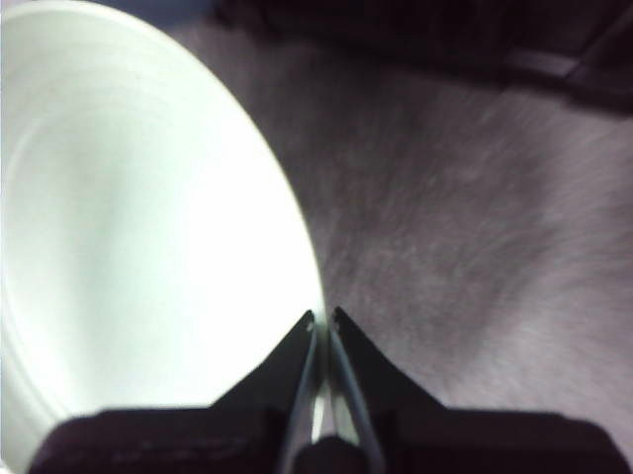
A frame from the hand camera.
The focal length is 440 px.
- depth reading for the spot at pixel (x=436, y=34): 18.8 centimetres
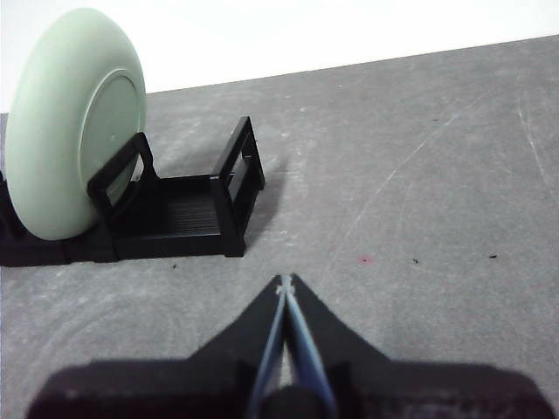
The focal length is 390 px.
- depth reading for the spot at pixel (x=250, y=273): 31.3 centimetres
